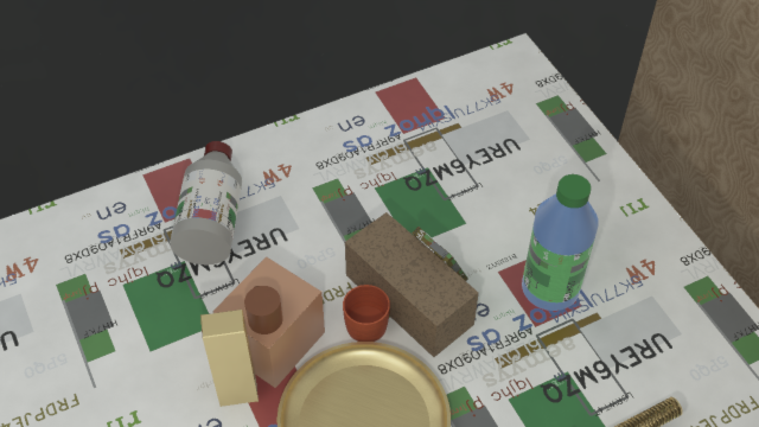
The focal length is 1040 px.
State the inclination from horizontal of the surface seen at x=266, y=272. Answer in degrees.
0
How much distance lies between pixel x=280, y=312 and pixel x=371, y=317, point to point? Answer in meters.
0.131
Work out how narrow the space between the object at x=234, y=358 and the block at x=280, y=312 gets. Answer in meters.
0.004
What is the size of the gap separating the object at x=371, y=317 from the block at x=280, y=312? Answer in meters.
0.019
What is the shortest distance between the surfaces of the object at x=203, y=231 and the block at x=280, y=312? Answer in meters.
0.059
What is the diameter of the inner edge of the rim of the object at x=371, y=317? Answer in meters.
0.043
